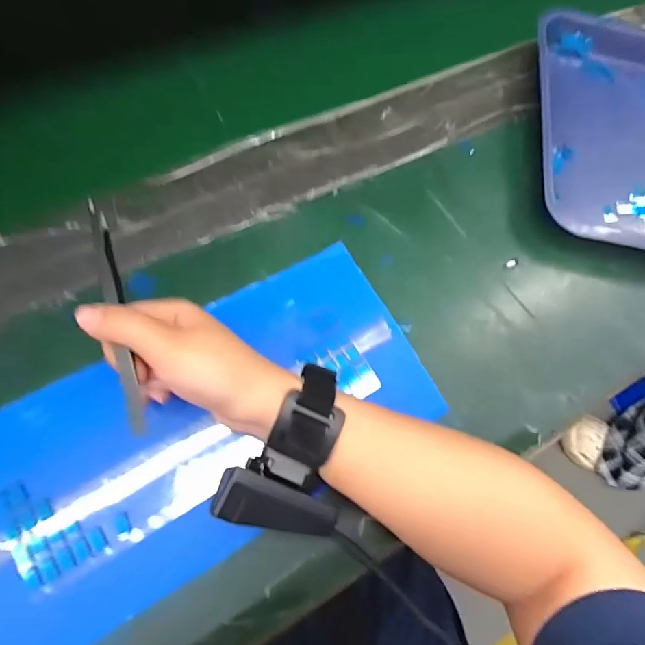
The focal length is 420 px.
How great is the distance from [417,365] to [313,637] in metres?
0.222

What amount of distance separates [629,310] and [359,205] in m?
0.252

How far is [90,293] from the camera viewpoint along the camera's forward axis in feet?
1.090

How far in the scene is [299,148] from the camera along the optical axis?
15.42 inches

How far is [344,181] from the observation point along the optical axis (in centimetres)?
38.0

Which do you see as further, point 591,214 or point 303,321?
point 591,214

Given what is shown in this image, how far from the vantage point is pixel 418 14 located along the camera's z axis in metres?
1.333

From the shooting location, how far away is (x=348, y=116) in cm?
41.1

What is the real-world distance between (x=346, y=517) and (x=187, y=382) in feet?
0.460

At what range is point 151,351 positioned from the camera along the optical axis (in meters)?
0.225

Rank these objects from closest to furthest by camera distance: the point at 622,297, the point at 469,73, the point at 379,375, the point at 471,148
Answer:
the point at 379,375 < the point at 622,297 < the point at 471,148 < the point at 469,73

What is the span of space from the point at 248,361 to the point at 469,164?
0.984 ft

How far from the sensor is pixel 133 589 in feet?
1.011

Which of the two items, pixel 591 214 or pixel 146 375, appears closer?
pixel 146 375

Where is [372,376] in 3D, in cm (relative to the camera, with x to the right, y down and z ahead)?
(3.6, 3.9, 30.4)

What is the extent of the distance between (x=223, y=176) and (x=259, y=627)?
330mm

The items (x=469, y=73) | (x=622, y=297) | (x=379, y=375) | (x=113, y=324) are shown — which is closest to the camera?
(x=113, y=324)

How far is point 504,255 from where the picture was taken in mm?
371

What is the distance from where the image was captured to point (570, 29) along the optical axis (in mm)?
461

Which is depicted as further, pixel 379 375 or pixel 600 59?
pixel 600 59

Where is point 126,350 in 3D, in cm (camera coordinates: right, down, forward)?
(-10.4, 1.5, 22.5)

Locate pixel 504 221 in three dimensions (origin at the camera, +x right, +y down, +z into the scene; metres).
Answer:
(0.166, -0.092, 0.385)
